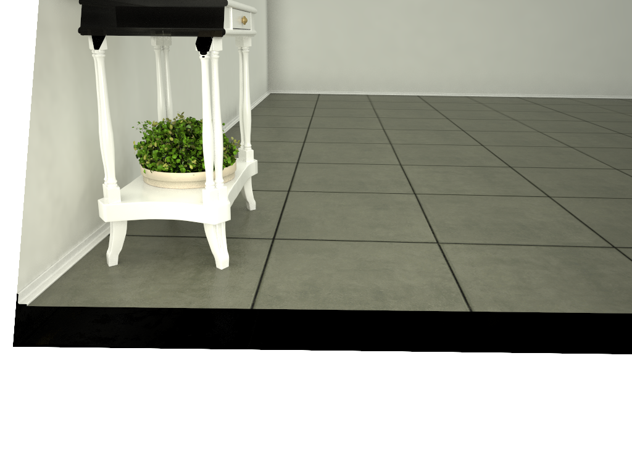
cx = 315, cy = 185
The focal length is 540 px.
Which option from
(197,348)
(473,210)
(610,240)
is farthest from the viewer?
(473,210)

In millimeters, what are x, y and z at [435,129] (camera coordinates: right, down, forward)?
(930, -433, 4245)

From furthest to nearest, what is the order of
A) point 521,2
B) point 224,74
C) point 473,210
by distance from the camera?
point 521,2 > point 224,74 > point 473,210

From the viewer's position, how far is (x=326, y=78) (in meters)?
6.68

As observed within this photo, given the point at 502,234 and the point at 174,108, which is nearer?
the point at 502,234

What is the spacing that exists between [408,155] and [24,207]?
231 cm

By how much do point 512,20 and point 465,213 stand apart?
4948 millimetres

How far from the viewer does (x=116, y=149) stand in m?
2.10

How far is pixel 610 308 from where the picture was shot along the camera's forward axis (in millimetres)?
1478

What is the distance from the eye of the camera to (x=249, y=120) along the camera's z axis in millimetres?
2149

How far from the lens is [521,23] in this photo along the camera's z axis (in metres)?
6.42

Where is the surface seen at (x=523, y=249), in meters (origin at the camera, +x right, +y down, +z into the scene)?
(0.71, 0.22, 1.88)

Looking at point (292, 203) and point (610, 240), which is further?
point (292, 203)

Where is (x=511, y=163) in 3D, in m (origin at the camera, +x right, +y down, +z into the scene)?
(1.13, -0.12, 3.14)

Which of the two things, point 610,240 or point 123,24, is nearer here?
point 123,24

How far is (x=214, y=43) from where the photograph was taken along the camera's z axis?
1.53m

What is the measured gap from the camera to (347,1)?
643 centimetres

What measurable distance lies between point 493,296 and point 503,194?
43.0 inches

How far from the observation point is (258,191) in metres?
2.54

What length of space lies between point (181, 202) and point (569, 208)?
1.65 m

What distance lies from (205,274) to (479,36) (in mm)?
5710

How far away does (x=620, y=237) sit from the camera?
2001 mm

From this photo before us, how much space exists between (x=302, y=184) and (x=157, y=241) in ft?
2.97
